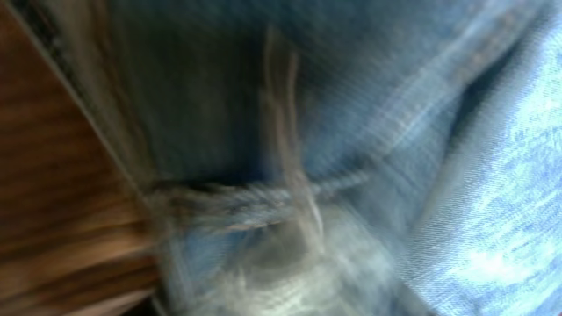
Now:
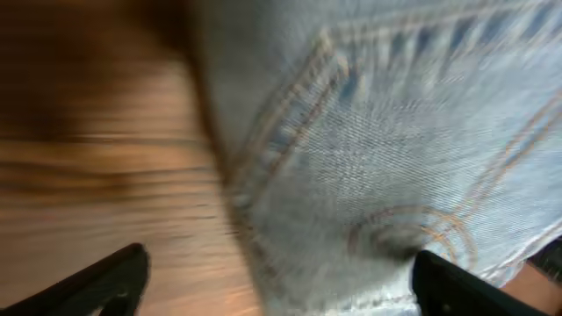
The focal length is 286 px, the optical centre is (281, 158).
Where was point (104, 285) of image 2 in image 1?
on the gripper
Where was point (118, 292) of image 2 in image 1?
on the gripper
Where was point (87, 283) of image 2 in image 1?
on the gripper
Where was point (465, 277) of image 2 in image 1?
on the gripper
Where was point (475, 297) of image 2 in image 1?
on the gripper
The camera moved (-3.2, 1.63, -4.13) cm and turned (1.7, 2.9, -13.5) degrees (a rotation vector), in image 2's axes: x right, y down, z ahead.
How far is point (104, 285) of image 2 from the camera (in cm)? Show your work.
Match in image 1: it moves with the camera, so can't triangulate
Estimated depth ≈ 7.3 cm
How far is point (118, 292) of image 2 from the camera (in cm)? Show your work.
Match in image 1: it moves with the camera, so can't triangulate
Estimated depth ≈ 8.0 cm
